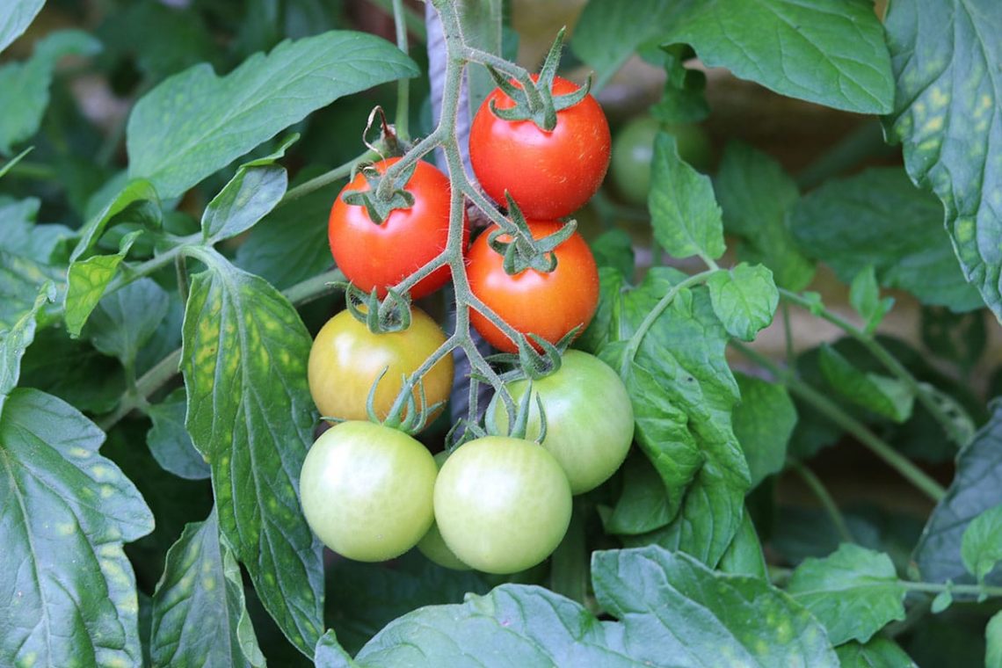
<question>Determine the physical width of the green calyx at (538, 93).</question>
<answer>approximately 2.5 centimetres</answer>
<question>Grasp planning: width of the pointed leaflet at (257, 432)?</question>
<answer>approximately 3.0 centimetres</answer>
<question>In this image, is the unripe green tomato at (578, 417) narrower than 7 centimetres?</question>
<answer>yes</answer>
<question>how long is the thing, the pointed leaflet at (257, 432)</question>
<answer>approximately 10.5 centimetres</answer>
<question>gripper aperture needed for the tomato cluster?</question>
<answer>approximately 7.8 centimetres</answer>
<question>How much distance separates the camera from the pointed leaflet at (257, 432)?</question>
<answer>approximately 39.1 centimetres</answer>
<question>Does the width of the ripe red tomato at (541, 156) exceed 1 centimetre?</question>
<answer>yes</answer>
